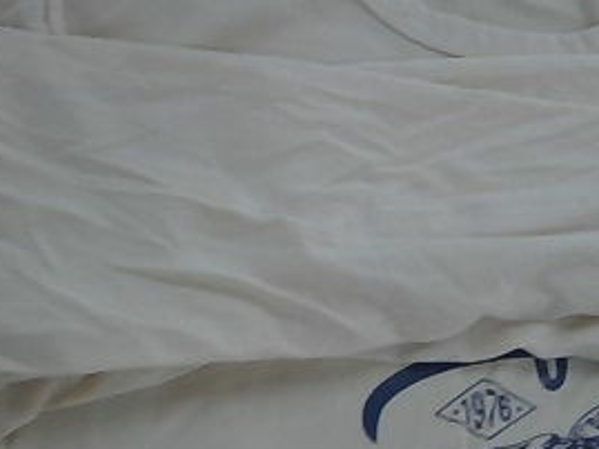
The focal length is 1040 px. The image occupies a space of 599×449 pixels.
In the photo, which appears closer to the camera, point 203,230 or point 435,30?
point 203,230

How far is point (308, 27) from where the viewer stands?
1.332ft

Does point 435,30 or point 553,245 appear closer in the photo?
point 553,245

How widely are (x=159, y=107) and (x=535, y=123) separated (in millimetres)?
150

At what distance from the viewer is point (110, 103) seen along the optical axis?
37.4cm

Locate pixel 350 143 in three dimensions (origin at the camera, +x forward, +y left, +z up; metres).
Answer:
(0.394, -0.019, 0.031)

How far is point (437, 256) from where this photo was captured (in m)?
0.377

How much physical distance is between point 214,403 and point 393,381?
2.55 inches

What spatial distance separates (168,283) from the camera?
35.4cm

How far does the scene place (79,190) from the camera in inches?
14.17

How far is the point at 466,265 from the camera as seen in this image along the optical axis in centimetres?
37.7

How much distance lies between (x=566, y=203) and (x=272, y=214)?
4.72 inches

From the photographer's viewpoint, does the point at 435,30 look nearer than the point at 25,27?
No

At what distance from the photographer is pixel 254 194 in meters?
0.376

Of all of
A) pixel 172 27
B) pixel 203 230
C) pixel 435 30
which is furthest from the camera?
pixel 435 30

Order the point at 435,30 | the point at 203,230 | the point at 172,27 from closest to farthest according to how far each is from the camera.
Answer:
the point at 203,230 → the point at 172,27 → the point at 435,30

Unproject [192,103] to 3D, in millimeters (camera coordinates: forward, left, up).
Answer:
(382, 39, 44)

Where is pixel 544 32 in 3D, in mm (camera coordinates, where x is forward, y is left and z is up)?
(436, -102, 80)

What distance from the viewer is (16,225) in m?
0.349

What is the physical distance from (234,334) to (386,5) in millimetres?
155

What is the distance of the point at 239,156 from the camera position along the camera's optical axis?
380mm

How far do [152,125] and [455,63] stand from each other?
12.6cm

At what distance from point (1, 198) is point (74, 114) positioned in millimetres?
41
